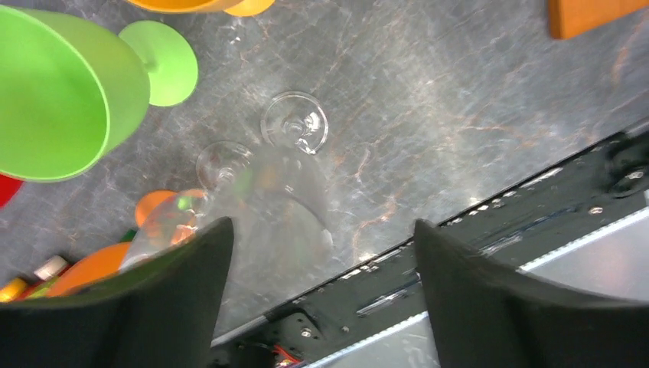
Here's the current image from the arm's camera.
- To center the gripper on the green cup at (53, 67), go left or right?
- Left, that's it.
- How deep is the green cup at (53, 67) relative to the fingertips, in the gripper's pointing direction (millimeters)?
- 117 mm in the pointing direction.
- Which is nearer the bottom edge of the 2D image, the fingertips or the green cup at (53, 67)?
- The fingertips are closer to the bottom edge than the green cup at (53, 67).
